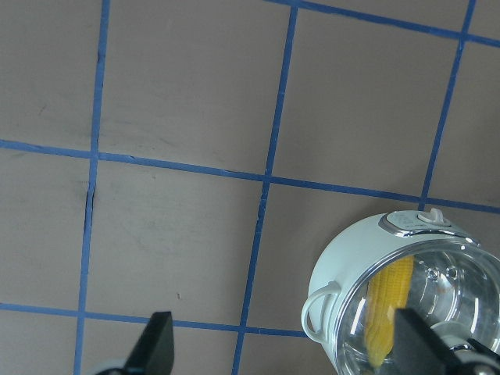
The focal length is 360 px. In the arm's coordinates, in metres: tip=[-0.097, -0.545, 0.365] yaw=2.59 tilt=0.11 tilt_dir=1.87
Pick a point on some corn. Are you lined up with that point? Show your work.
Corn: at (389, 285)
Going straight down, the gripper lands at: (240, 184)
Error right in the image ≈ 0.186 m
Error up in the image ≈ -0.121 m
Image right, in the arm's axes = (cos(yaw), sin(yaw)) = (cos(2.59), sin(2.59)) = (-0.852, 0.524)
Image up, in the arm's axes = (-sin(yaw), cos(yaw)) = (-0.524, -0.852)
Move = error right · image right + error up · image up = 0.186 · (-0.852, 0.524) + (-0.121) · (-0.524, -0.852) = (-0.095, 0.201) m
Target = tip + move = (-0.097, -0.545) + (-0.095, 0.201) = (-0.192, -0.344) m
Length of the move = √((-0.095)² + 0.201²) = 0.222 m
Lined up (within 0.02 m)? 0.222 ≥ 0.02, so no
